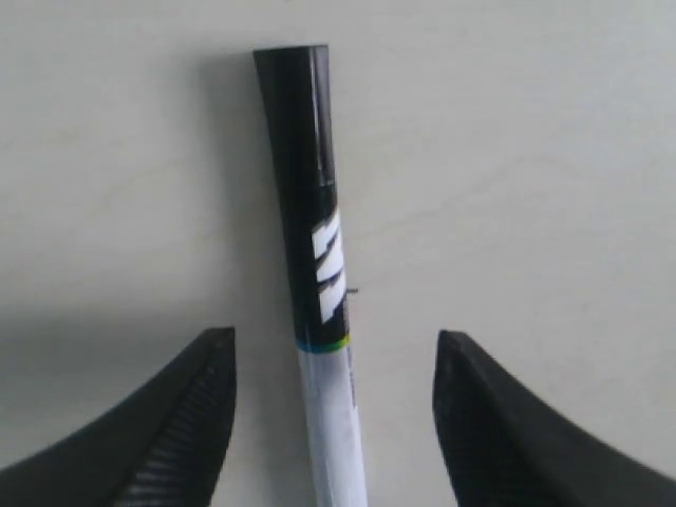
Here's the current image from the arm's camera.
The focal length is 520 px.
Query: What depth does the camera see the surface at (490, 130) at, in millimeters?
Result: 136 millimeters
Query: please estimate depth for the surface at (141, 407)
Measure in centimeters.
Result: 8.1 centimeters
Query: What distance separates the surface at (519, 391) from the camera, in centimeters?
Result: 9.0 centimeters
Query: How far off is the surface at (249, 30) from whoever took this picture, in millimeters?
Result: 122 millimeters
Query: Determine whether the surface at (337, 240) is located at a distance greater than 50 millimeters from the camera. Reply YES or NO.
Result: YES
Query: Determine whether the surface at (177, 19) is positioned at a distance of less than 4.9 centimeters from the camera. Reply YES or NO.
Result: NO
